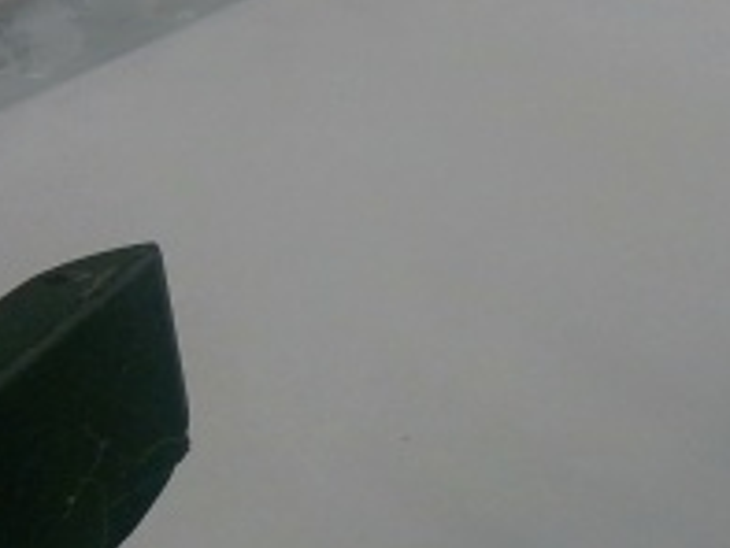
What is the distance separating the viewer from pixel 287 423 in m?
0.21

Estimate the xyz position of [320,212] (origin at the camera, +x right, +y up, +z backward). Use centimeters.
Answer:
(-1.3, 2.0, -27.0)

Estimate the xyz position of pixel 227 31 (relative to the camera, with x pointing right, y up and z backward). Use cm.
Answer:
(-6.0, 11.0, -38.5)

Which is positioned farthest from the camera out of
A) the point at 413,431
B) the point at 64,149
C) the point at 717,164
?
the point at 64,149

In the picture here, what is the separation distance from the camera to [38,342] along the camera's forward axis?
7.2cm

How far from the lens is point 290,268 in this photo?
25.2 cm

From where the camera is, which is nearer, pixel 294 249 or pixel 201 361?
pixel 201 361

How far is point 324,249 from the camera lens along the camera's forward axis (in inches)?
10.07

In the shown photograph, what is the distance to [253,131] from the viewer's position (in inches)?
12.39

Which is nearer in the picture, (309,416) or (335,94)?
(309,416)

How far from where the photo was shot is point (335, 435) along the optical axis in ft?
0.66

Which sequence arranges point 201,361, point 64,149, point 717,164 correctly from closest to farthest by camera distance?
point 201,361
point 717,164
point 64,149

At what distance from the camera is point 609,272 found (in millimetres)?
225

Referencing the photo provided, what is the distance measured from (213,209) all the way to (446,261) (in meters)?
0.09

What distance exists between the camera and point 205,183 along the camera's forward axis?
29.3 cm

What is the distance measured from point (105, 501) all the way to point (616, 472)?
0.425ft

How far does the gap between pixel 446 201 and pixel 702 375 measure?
0.343 feet

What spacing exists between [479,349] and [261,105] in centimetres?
16.0

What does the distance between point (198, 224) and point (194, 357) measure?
60 millimetres

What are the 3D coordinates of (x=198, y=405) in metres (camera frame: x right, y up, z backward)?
(-0.041, -0.034, -0.218)

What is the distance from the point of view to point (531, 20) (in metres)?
0.35

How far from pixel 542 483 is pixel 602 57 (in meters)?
0.20

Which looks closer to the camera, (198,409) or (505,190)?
(198,409)
